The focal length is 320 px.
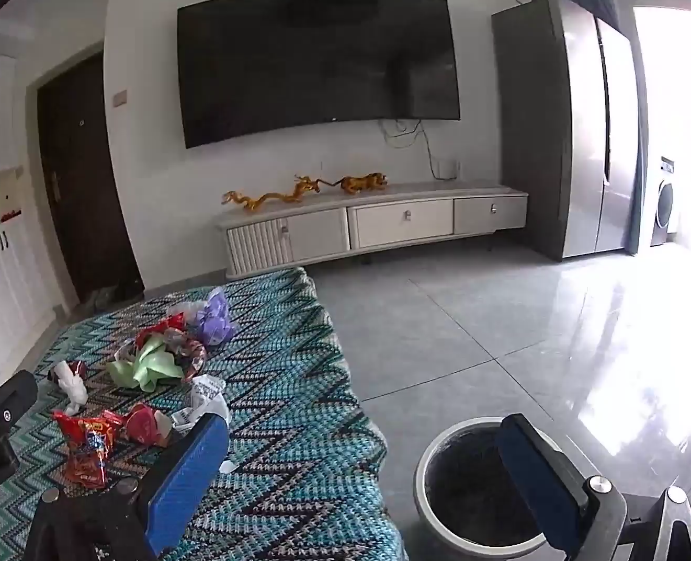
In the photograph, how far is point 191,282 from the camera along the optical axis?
1731mm

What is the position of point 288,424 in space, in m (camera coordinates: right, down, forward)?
(-0.049, 0.119, 0.248)

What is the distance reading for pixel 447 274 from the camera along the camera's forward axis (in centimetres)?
146.4

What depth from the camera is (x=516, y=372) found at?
33.23 inches

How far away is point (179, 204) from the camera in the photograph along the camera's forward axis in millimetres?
1581

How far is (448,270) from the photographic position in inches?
59.01

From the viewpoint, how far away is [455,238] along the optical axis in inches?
69.39

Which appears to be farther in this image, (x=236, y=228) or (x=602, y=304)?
(x=236, y=228)

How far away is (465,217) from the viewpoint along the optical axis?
1.700m

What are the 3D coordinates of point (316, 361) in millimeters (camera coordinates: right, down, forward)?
(-30, 81, 317)

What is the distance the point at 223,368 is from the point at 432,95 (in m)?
1.848

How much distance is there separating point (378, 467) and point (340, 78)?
1.761m

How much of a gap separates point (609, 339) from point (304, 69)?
1836mm

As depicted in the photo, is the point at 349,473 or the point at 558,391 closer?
the point at 349,473

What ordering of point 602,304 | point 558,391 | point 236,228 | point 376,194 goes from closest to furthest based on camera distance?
point 558,391 < point 602,304 < point 236,228 < point 376,194

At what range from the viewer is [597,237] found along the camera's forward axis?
5.195 feet

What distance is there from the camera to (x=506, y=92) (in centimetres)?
171.1

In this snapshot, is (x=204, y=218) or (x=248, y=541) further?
(x=204, y=218)

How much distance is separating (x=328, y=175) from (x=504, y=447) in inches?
69.54

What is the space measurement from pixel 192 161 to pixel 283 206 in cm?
59.2

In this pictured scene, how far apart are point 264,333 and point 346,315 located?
0.896 meters

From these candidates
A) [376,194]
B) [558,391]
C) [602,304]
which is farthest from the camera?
[376,194]

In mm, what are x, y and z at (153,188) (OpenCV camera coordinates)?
(-1059, -543, 1509)
